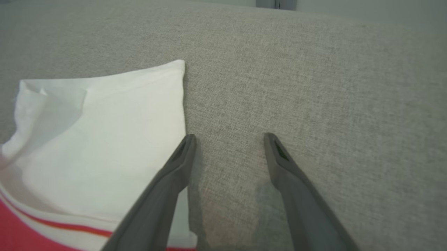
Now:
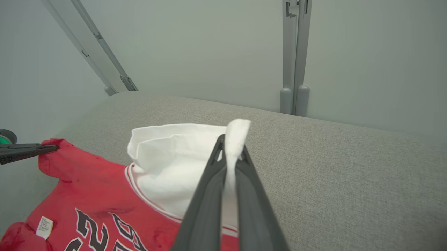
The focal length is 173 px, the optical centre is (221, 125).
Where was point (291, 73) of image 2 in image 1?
out of view
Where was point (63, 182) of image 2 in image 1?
out of view
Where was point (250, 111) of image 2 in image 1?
[187, 3]
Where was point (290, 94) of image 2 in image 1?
out of view
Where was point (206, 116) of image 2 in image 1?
[100, 21]
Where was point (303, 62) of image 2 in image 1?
out of view
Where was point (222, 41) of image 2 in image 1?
out of view
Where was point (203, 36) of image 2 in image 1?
out of view
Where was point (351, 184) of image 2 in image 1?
[405, 160]
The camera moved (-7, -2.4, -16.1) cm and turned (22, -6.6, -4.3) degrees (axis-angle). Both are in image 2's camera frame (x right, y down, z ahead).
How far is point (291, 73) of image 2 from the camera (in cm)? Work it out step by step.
In image 1: out of view, so can't triangulate
Depth ≈ 56.7 cm
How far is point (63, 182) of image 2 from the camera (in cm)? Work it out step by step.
In image 1: out of view, so can't triangulate
Depth ≈ 32.4 cm
